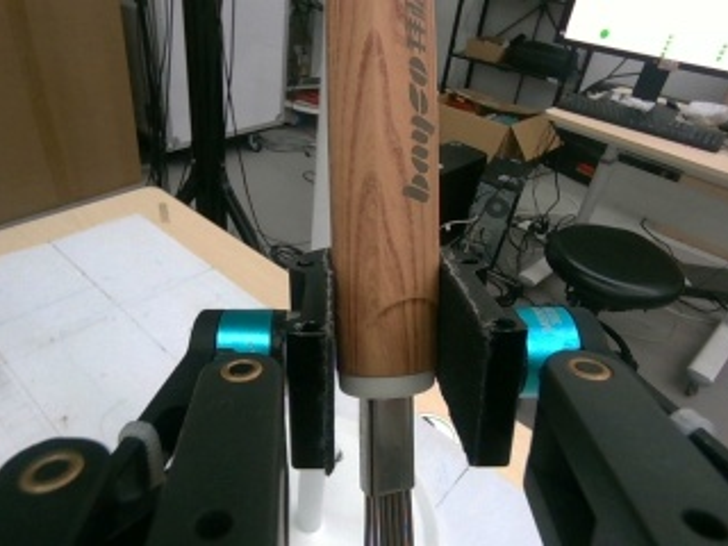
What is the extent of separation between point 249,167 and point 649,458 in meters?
2.596

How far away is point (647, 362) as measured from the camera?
1.668 metres

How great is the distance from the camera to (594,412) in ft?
0.202

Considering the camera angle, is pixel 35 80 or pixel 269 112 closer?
pixel 35 80

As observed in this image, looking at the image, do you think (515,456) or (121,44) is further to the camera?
(121,44)

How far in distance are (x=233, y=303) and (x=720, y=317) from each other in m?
1.988

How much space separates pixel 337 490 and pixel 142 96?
84.19 inches

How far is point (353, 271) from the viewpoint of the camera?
9.6cm

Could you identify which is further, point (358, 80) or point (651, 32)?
point (651, 32)

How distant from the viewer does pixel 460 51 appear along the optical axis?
3.231 m

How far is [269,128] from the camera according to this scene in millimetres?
2897

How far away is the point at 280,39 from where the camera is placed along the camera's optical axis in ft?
8.496

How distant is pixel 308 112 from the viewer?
9.636 feet

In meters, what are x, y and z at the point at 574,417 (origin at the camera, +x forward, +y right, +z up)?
(0.062, 0.026, -0.018)

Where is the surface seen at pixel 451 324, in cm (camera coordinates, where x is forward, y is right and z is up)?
(9.2, 1.6, -0.9)

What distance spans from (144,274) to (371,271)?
23.61 inches

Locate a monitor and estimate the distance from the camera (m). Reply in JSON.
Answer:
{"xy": [690, 35], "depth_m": 1.461}

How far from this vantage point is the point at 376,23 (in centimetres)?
9.1
